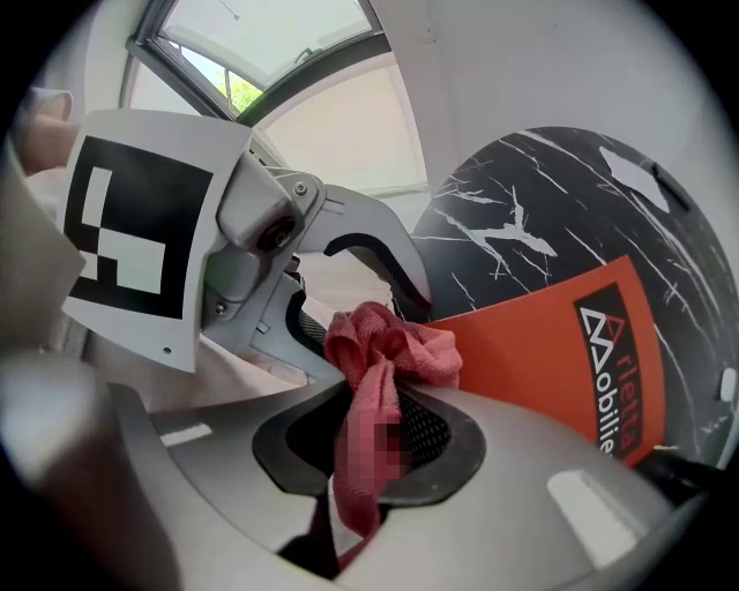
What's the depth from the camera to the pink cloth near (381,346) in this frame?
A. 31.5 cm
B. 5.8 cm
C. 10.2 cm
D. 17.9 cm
C.
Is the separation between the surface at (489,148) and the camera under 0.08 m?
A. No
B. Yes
A.
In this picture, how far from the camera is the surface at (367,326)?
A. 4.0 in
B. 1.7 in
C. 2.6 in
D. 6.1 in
A.
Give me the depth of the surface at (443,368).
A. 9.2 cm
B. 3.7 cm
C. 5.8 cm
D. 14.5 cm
A.
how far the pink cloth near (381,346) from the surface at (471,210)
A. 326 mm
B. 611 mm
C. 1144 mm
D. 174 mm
D.
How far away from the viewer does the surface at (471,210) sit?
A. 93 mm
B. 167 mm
B.
